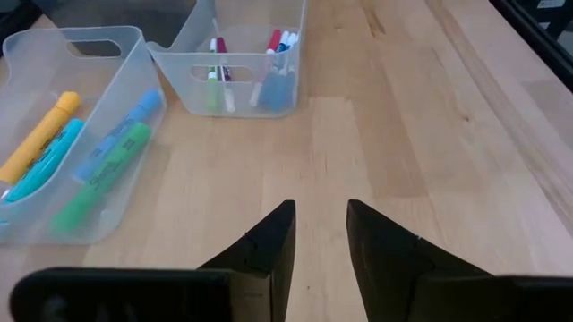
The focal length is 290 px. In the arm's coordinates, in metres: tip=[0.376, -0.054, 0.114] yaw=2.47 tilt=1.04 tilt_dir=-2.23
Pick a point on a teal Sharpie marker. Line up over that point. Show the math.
Teal Sharpie marker: at (42, 170)
Going straight down, the gripper lands at: (309, 301)
Gap right in the image ≈ -0.243 m
Gap up in the image ≈ 0.111 m
Image right, in the arm's axes = (cos(yaw), sin(yaw)) = (cos(2.47), sin(2.47)) = (-0.783, 0.622)
Image up, in the arm's axes = (-sin(yaw), cos(yaw)) = (-0.622, -0.783)
Move = gap right × image right + gap up × image up = -0.243 × (-0.783, 0.622) + 0.111 × (-0.622, -0.783) = (0.121, -0.238) m
New position = tip + move = (0.376, -0.054) + (0.121, -0.238) = (0.497, -0.292) m
Distance to move = √(0.121² + (-0.238)²) = 0.267 m
Lined up before moving (within 0.02 m)? 0.267 ≥ 0.02, so no
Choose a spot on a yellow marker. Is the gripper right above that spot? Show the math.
Yellow marker: at (27, 153)
Going straight down, the gripper lands at: (309, 301)
Gap right in the image ≈ -0.265 m
Gap up in the image ≈ 0.129 m
Image right, in the arm's axes = (cos(yaw), sin(yaw)) = (cos(2.47), sin(2.47)) = (-0.783, 0.622)
Image up, in the arm's axes = (-sin(yaw), cos(yaw)) = (-0.622, -0.783)
Move = gap right × image right + gap up × image up = -0.265 × (-0.783, 0.622) + 0.129 × (-0.622, -0.783) = (0.127, -0.266) m
New position = tip + move = (0.376, -0.054) + (0.127, -0.266) = (0.503, -0.320) m
Distance to move = √(0.127² + (-0.266)²) = 0.295 m
Lined up (within 0.02 m)? 0.295 ≥ 0.02, so no
